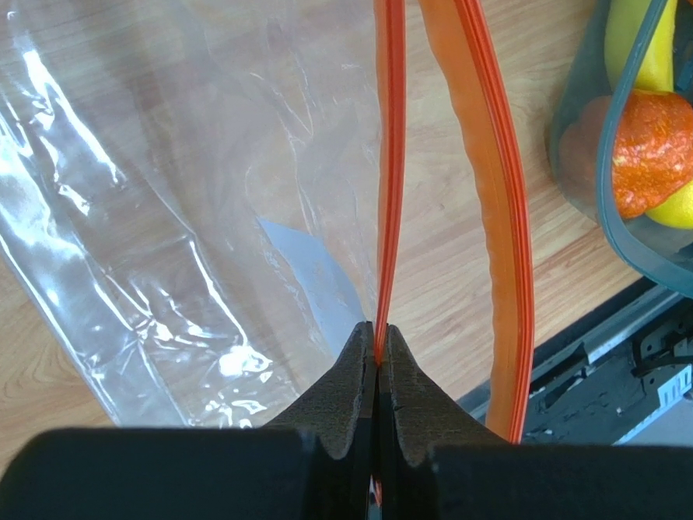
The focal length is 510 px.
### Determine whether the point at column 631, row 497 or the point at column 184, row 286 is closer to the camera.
The point at column 631, row 497.

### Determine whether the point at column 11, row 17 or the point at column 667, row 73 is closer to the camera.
The point at column 11, row 17.

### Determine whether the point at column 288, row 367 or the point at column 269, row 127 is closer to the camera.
The point at column 269, row 127.

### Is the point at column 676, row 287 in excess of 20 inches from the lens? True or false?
False.

